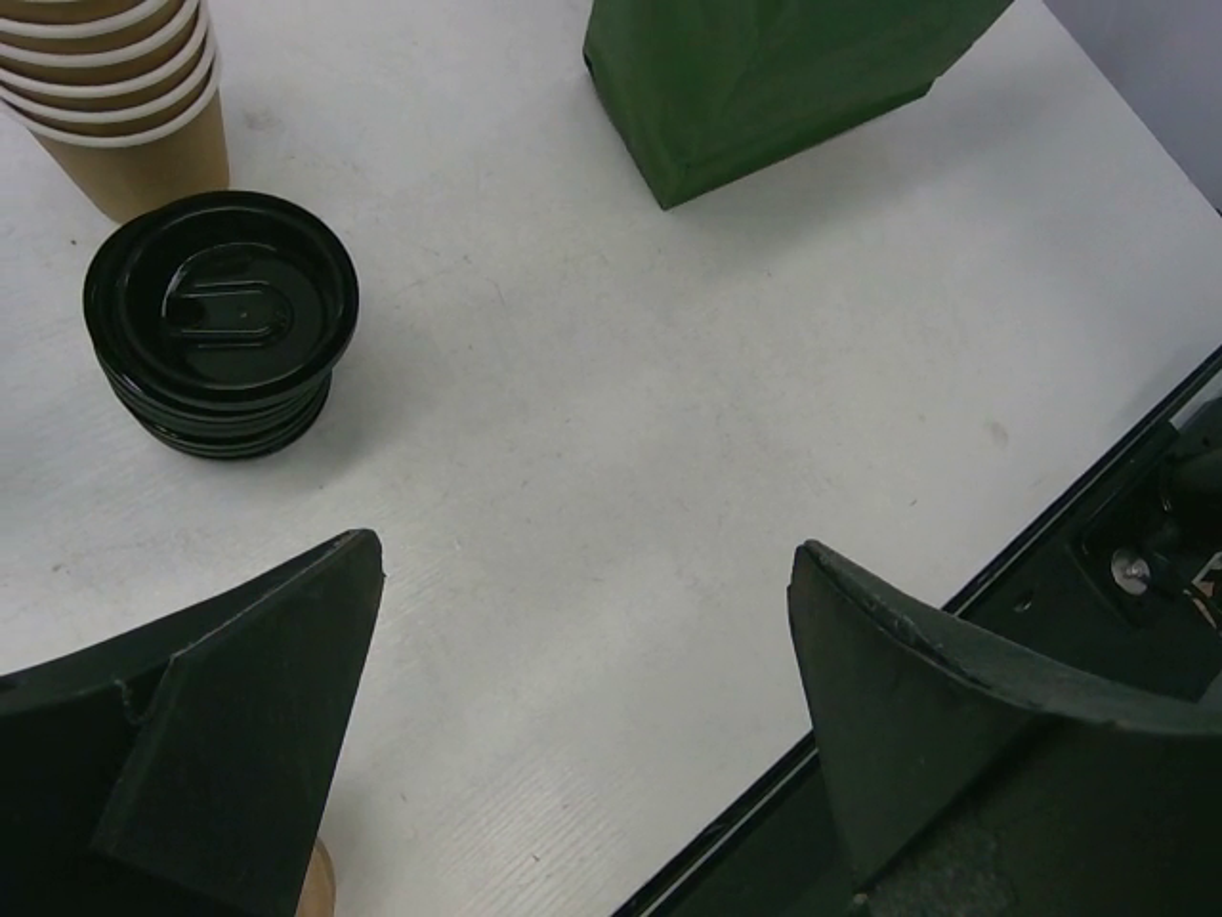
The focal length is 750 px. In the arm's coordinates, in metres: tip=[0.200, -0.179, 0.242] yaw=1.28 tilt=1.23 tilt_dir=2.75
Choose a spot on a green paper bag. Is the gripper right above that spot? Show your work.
Green paper bag: pixel (762, 77)
Spot straight below the gripper: (471, 651)
Gap right in the picture ≈ 0.110 m
Gap up in the picture ≈ 0.263 m
Picture right, in the arm's axes = (cos(yaw), sin(yaw)) = (cos(1.28), sin(1.28)) = (0.287, 0.958)
Picture up, in the arm's axes = (-sin(yaw), cos(yaw)) = (-0.958, 0.287)
Move = gap right × picture right + gap up × picture up = 0.110 × (0.287, 0.958) + 0.263 × (-0.958, 0.287) = (-0.220, 0.181) m
New position = tip + move = (0.200, -0.179) + (-0.220, 0.181) = (-0.020, 0.002) m
Distance to move = √((-0.220)² + 0.181²) = 0.285 m
Lined up (within 0.02 m)? 0.285 ≥ 0.02, so no
